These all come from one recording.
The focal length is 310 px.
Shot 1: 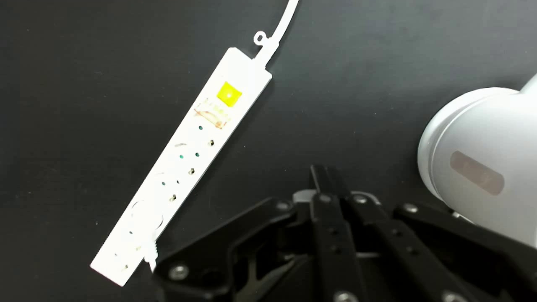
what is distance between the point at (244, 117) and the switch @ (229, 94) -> ~4.8 centimeters.
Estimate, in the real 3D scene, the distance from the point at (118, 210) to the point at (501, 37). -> ~48.0 centimeters.
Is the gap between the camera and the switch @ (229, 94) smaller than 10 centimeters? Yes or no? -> No.
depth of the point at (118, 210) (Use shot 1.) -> ~40.3 centimeters.
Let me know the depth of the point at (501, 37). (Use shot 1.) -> ~30.8 centimeters.
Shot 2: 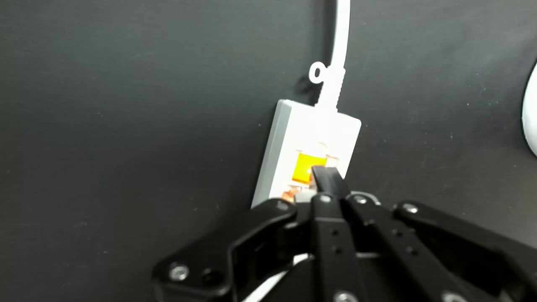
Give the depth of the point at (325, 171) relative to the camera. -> ~15.9 centimeters.
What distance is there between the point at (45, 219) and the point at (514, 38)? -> ~38.3 centimeters.
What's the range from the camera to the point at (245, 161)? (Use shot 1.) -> ~36.9 centimeters.
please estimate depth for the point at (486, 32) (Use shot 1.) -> ~30.8 centimeters.
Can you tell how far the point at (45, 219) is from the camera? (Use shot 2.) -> ~20.8 centimeters.
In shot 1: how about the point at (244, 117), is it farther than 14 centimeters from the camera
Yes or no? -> Yes.
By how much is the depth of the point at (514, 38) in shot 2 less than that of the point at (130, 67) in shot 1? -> 9.2 centimeters.
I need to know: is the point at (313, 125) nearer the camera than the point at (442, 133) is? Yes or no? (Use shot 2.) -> Yes.
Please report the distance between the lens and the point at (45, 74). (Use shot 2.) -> ~18.7 centimeters.
